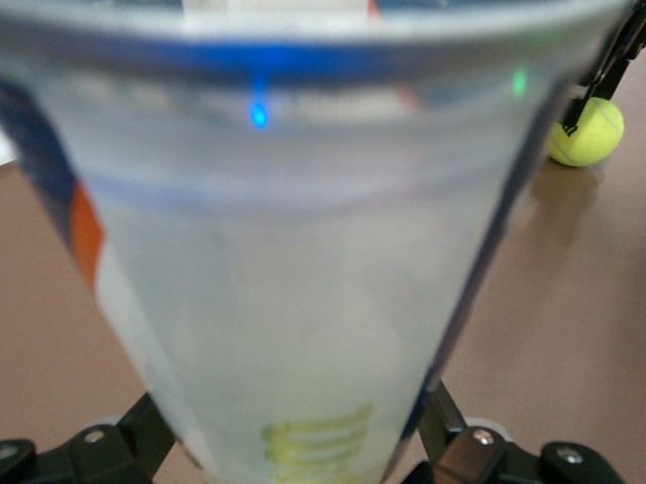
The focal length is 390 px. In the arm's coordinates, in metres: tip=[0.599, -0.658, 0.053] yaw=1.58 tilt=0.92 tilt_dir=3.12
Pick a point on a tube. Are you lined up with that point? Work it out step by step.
Tube: pixel (293, 253)
Where the gripper would land, going straight down: (301, 394)
Offset right in the picture ≈ -0.007 m
Offset up in the picture ≈ 0.074 m
Picture right, in the arm's axes = (cos(yaw), sin(yaw)) = (cos(1.58), sin(1.58)) = (-0.009, 1.000)
Picture up, in the arm's axes = (-sin(yaw), cos(yaw)) = (-1.000, -0.009)
Move = offset right * picture right + offset up * picture up = -0.007 * (-0.009, 1.000) + 0.074 * (-1.000, -0.009) = (-0.074, -0.008) m
Goal = tip + move = (0.599, -0.658) + (-0.074, -0.008) = (0.525, -0.666) m
Length of the move = sqrt((-0.074)^2 + (-0.008)^2) = 0.074 m
Lined up (within 0.02 m)? 0.074 >= 0.02, so no
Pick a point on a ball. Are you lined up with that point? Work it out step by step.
Ball: pixel (585, 132)
Where the gripper would land, going straight down: (301, 394)
Offset right in the picture ≈ 0.261 m
Offset up in the picture ≈ 0.266 m
Picture right, in the arm's axes = (cos(yaw), sin(yaw)) = (cos(1.58), sin(1.58)) = (-0.009, 1.000)
Picture up, in the arm's axes = (-sin(yaw), cos(yaw)) = (-1.000, -0.009)
Move = offset right * picture right + offset up * picture up = 0.261 * (-0.009, 1.000) + 0.266 * (-1.000, -0.009) = (-0.268, 0.259) m
Goal = tip + move = (0.599, -0.658) + (-0.268, 0.259) = (0.331, -0.399) m
Length of the move = sqrt((-0.268)^2 + 0.259^2) = 0.373 m
Lined up (within 0.02 m)? 0.373 >= 0.02, so no
